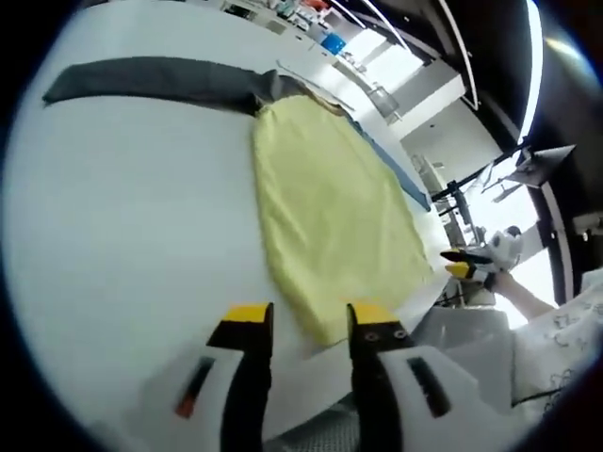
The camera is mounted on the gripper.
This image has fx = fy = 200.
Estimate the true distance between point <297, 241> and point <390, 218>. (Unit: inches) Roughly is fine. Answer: Approx. 9 inches
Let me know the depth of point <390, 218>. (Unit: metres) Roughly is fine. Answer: Approx. 0.32 metres
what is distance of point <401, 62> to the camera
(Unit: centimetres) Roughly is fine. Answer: Approx. 382 centimetres
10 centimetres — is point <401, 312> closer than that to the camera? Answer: No
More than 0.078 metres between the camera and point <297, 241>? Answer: Yes
